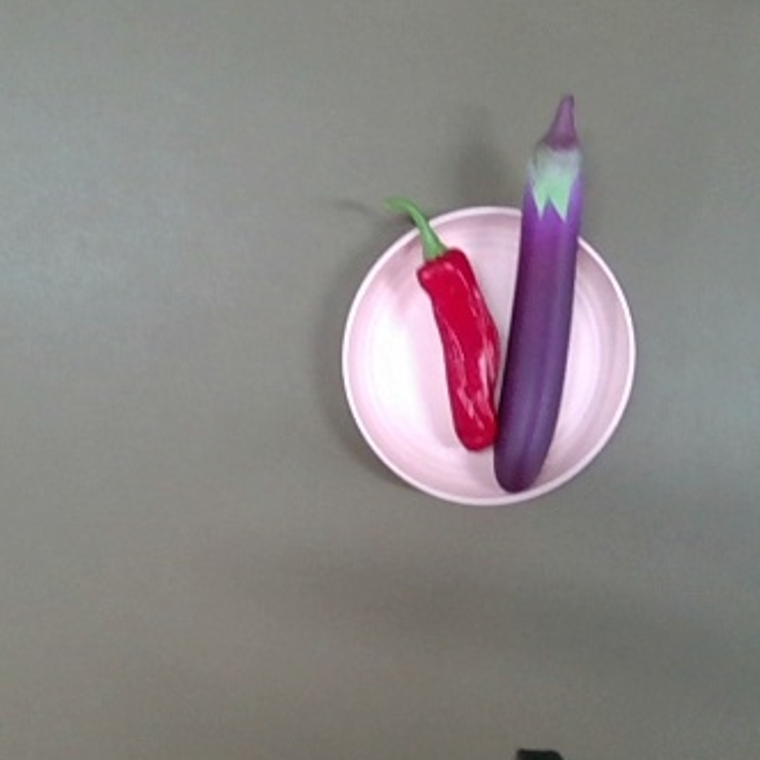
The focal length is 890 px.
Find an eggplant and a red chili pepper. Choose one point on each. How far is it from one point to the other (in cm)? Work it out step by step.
Eggplant: pixel (533, 384), depth ≈ 57.6 cm
Red chili pepper: pixel (462, 315), depth ≈ 57.9 cm
Difference across the image ≈ 6.4 cm
Depth difference = 57.9 - 57.6 = 0.3 cm
Total distance = √(difference across the image² + depth difference²) = √(6.4² + 0.3²) = 6.4 cm
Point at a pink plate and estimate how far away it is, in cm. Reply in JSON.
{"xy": [389, 345], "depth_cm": 61.1}
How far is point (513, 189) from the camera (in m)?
0.610
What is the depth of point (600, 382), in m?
0.614
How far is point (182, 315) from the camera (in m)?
0.612
